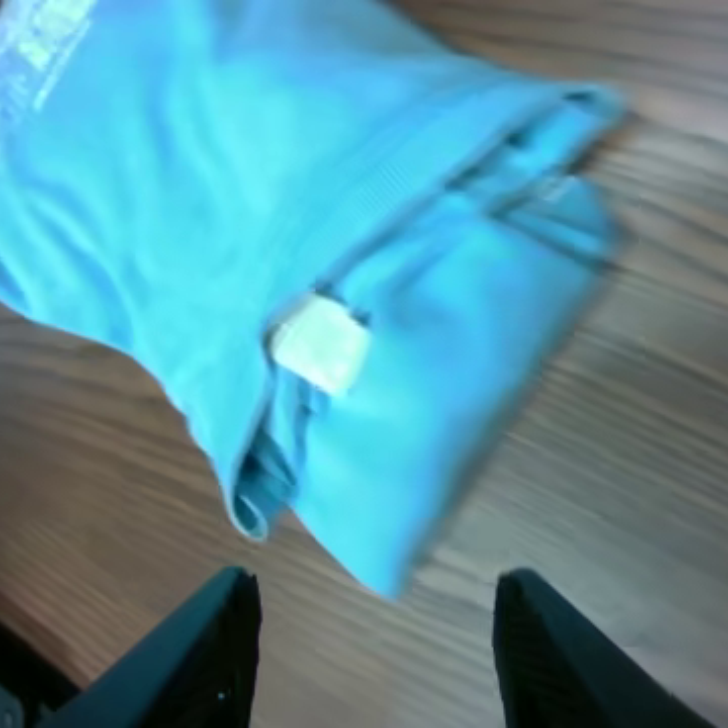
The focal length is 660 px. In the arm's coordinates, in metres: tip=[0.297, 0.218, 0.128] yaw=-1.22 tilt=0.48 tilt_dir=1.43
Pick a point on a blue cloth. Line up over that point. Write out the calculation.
Blue cloth: pixel (211, 158)
Spot straight below the gripper: (552, 389)
Offset right in the picture ≈ -0.098 m
Offset up in the picture ≈ 0.073 m
Picture right, in the arm's axes = (cos(yaw), sin(yaw)) = (cos(-1.22), sin(-1.22)) = (0.344, -0.939)
Picture up, in the arm's axes = (-sin(yaw), cos(yaw)) = (0.939, 0.344)
Move = offset right × picture right + offset up × picture up = -0.098 × (0.344, -0.939) + 0.073 × (0.939, 0.344) = (0.035, 0.117) m
New position = tip + move = (0.297, 0.218) + (0.035, 0.117) = (0.332, 0.335) m
Distance to move = √(0.035² + 0.117²) = 0.122 m
Already lined up (within 0.02 m)? 0.122 ≥ 0.02, so no
